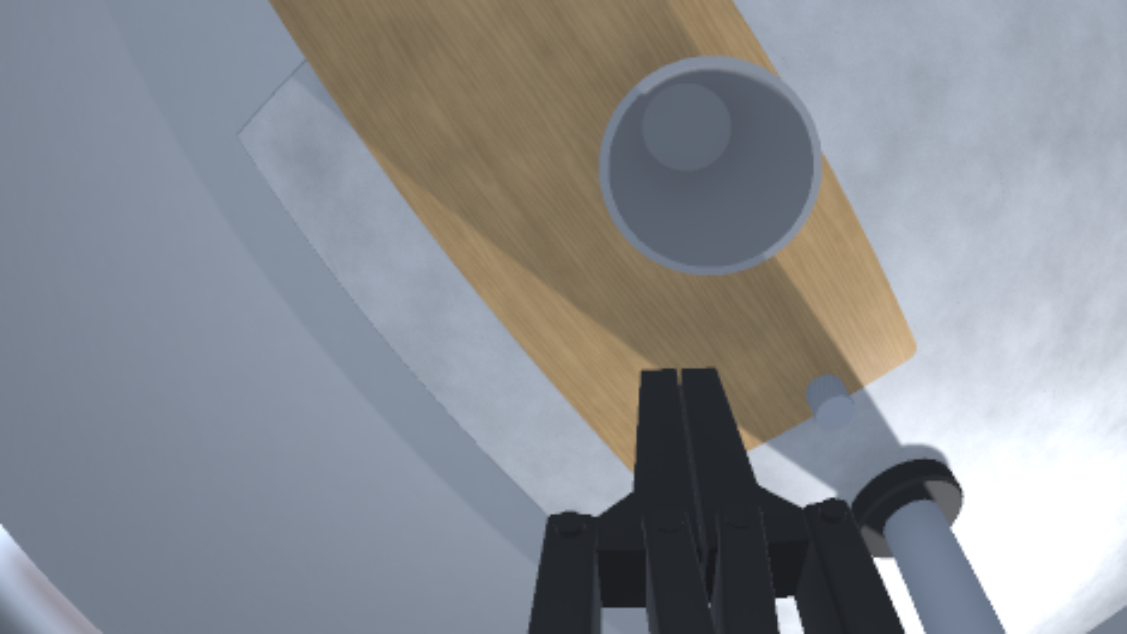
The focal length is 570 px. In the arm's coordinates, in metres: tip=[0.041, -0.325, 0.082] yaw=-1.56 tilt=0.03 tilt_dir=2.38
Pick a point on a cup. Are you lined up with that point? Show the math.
Cup: at (709, 166)
Spot straight below the gripper: (657, 203)
Error right in the image ≈ 0.025 m
Error up in the image ≈ 0.021 m
Image right, in the arm's axes = (cos(yaw), sin(yaw)) = (cos(-1.56), sin(-1.56)) = (0.011, -1.000)
Image up, in the arm's axes = (-sin(yaw), cos(yaw)) = (1.000, 0.011)
Move = error right × image right + error up × image up = 0.025 × (0.011, -1.000) + 0.021 × (1.000, 0.011) = (0.021, -0.025) m
Goal = tip + move = (0.041, -0.325) + (0.021, -0.025) = (0.062, -0.350) m
Length of the move = √(0.021² + (-0.025)²) = 0.033 m
Lined up (within 0.02 m)? 0.033 ≥ 0.02, so no
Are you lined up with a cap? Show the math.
Cap: at (829, 403)
Spot straight below the gripper: (657, 203)
Error right in the image ≈ 0.100 m
Error up in the image ≈ -0.112 m
Image right, in the arm's axes = (cos(yaw), sin(yaw)) = (cos(-1.56), sin(-1.56)) = (0.011, -1.000)
Image up, in the arm's axes = (-sin(yaw), cos(yaw)) = (1.000, 0.011)
Move = error right × image right + error up × image up = 0.100 × (0.011, -1.000) + (-0.112) × (1.000, 0.011) = (-0.111, -0.101) m
Goal = tip + move = (0.041, -0.325) + (-0.111, -0.101) = (-0.070, -0.426) m
Length of the move = √((-0.111)² + (-0.101)²) = 0.150 m
Lined up (within 0.02 m)? 0.150 ≥ 0.02, so no
